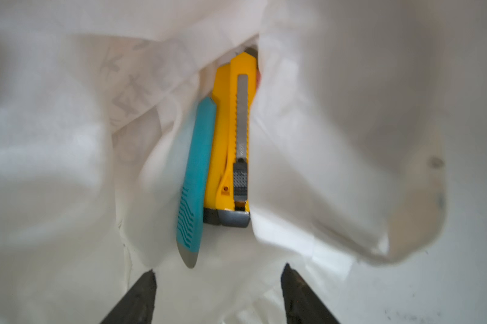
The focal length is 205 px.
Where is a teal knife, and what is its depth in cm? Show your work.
Location: (194, 178)
Endpoints: (183, 180), (206, 183)
Apparent size = √((206 - 183)² + (183 - 180)²) = 23 px
Actual size ≈ 2.2 cm
Depth = focal length × actual size / apparent size = 205 × 2.2 / 23 = 19.6 cm
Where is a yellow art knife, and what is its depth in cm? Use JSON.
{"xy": [230, 140], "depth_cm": 18.7}
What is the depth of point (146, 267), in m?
0.21
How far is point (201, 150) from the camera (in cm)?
18.6
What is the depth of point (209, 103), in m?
0.19
